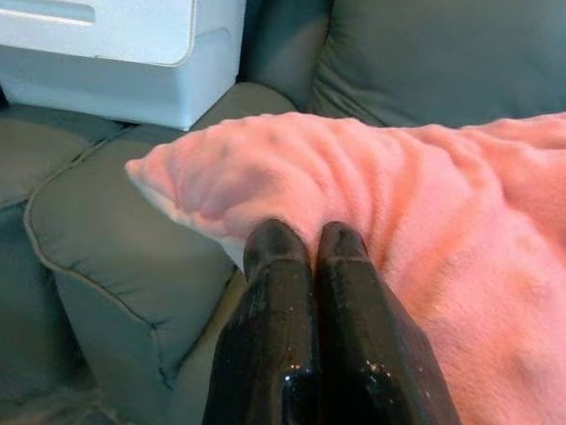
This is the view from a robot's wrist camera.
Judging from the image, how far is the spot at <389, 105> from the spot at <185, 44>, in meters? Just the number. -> 0.439
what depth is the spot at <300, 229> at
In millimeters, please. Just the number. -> 93
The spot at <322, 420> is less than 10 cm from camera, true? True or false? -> True.
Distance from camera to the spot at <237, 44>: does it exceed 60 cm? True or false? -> True.
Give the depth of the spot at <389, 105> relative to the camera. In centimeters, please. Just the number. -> 76.0
